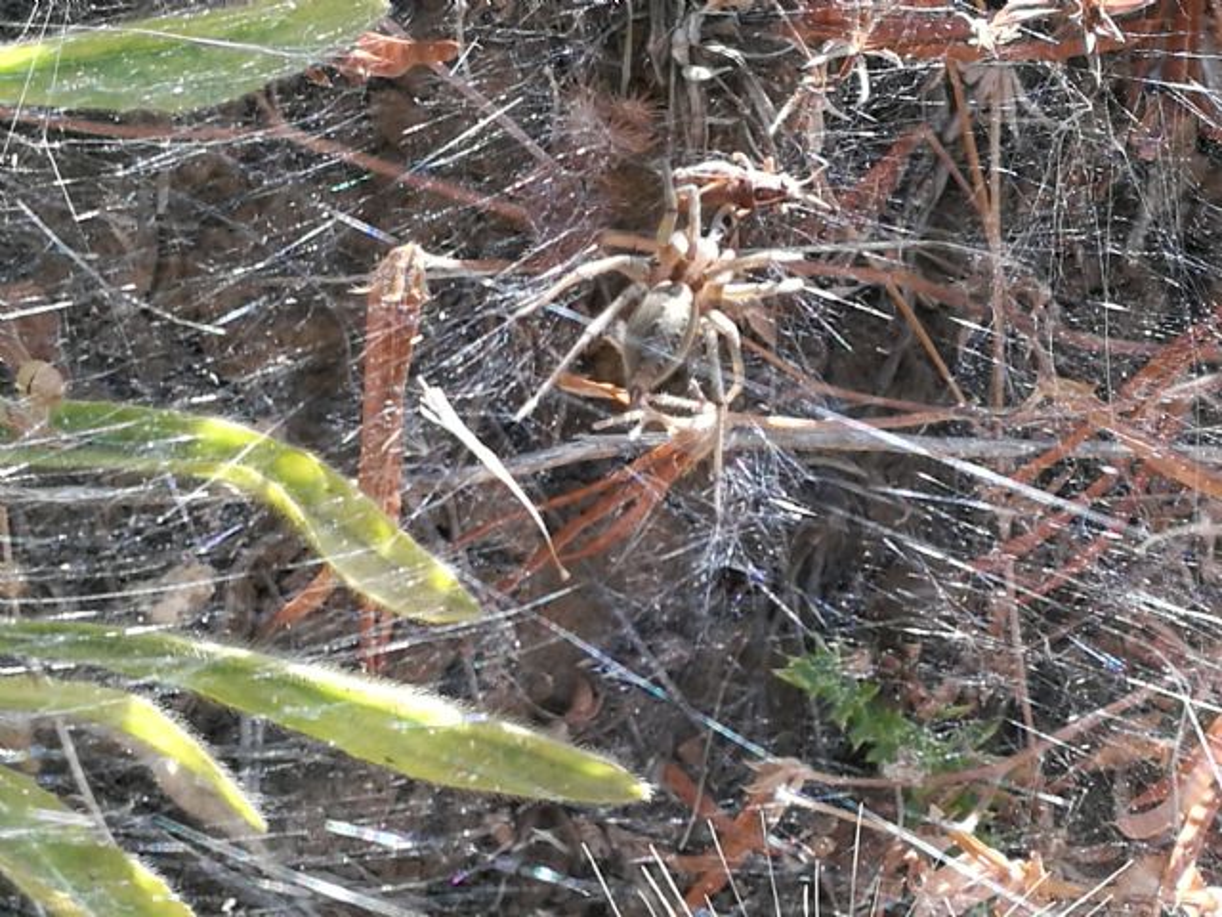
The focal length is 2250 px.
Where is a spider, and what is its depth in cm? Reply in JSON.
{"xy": [669, 300], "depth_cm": 24.0}
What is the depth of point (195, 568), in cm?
26.3
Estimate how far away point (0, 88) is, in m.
0.240
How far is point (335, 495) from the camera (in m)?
0.234
